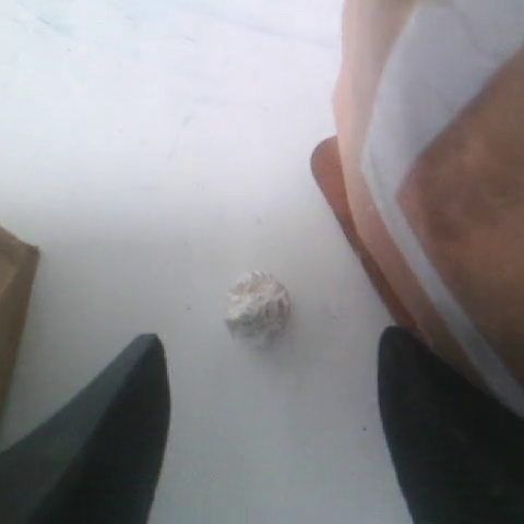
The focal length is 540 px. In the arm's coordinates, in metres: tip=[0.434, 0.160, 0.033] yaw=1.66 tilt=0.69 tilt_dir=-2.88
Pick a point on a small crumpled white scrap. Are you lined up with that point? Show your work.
Small crumpled white scrap: at (258, 306)
Going straight down, the gripper lands at: (268, 386)
Offset right in the picture ≈ -0.003 m
Offset up in the picture ≈ 0.022 m
Picture right, in the arm's axes = (cos(yaw), sin(yaw)) = (cos(1.66), sin(1.66)) = (-0.089, 0.996)
Picture up, in the arm's axes = (-sin(yaw), cos(yaw)) = (-0.996, -0.089)
Move = offset right * picture right + offset up * picture up = -0.003 * (-0.089, 0.996) + 0.022 * (-0.996, -0.089) = (-0.022, -0.005) m
Target = tip + move = (0.434, 0.160) + (-0.022, -0.005) = (0.412, 0.155) m
Distance to move = sqrt((-0.022)^2 + (-0.005)^2) = 0.023 m
Lined up (within 0.02 m)? 0.023 >= 0.02, so no
